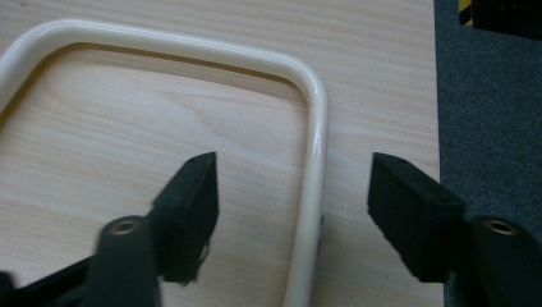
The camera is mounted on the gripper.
Query: Give me the range from the camera to the spot at column 529, row 140. [millimetres]
Result: about 938 mm
Query: How much more distant than the spot at column 345, row 137 is the spot at column 462, row 26 in millimetres?
Result: about 979 mm
Query: Report the point-to-point distance between the spot at column 529, row 140 and the spot at column 403, row 279. [millimetres]
Result: about 1169 mm
Query: Looking at this photo, what's the depth of the spot at column 240, row 229 in millimetres?
Result: about 122 mm
Query: Please determine how far apart the spot at column 232, row 76 and the spot at column 226, row 206 are. [millimetres]
Result: about 73 mm
